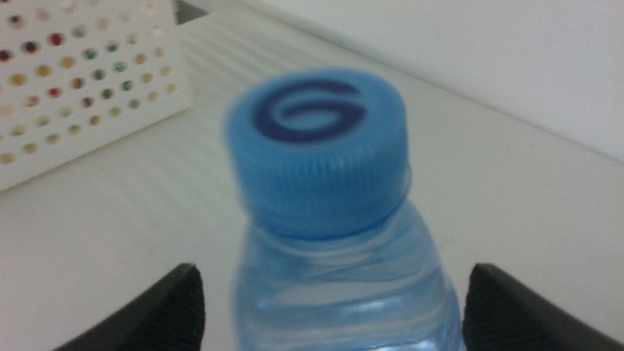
The bottle at (335, 224) lies roughly 168 mm from the fingertips.
